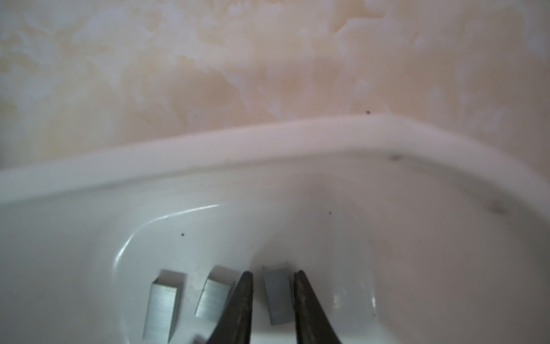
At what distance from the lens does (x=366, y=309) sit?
0.097 meters

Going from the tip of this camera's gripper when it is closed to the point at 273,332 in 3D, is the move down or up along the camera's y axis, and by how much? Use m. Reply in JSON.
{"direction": "down", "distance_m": 0.026}

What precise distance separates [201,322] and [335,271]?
7.3 centimetres

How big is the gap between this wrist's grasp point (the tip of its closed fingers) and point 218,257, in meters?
0.029

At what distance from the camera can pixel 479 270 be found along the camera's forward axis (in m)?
0.097

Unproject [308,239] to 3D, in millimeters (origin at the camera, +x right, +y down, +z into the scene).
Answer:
(17, 31, 96)

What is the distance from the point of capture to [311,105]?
0.316 feet

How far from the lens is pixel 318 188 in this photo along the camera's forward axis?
0.094m

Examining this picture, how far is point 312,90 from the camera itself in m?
0.096

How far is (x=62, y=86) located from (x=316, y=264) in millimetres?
151

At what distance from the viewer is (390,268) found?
9.7 centimetres

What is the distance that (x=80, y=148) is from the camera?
0.097 m

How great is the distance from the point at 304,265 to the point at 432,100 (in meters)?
0.100

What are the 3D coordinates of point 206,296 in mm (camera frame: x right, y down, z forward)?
(-34, 60, 99)

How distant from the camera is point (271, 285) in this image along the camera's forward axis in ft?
0.315

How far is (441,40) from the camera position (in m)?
0.096

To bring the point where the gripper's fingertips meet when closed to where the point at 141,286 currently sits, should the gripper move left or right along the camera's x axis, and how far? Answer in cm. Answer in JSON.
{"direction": "left", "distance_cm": 6.7}

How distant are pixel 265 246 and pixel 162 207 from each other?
5.6cm

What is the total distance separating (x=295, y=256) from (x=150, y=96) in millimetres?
104

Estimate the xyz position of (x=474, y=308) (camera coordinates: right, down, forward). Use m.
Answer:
(0.102, 0.065, 0.098)

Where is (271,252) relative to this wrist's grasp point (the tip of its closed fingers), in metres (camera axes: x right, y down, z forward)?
(0.000, -0.013, 0.003)

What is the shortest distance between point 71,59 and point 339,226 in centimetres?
15.4
